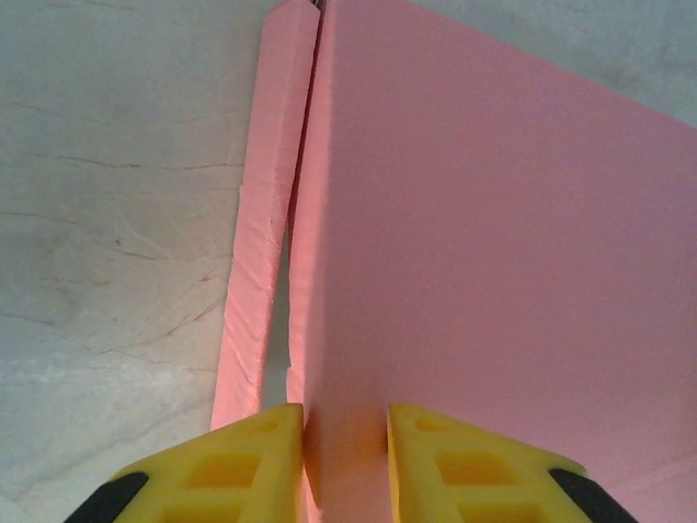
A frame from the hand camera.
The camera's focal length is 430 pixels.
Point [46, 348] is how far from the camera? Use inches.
4.2 inches
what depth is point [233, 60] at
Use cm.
11.0 centimetres
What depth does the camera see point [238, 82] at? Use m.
0.112 metres
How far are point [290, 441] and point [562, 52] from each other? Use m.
0.173 metres
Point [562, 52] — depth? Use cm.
16.7 centimetres
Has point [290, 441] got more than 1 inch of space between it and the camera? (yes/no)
yes
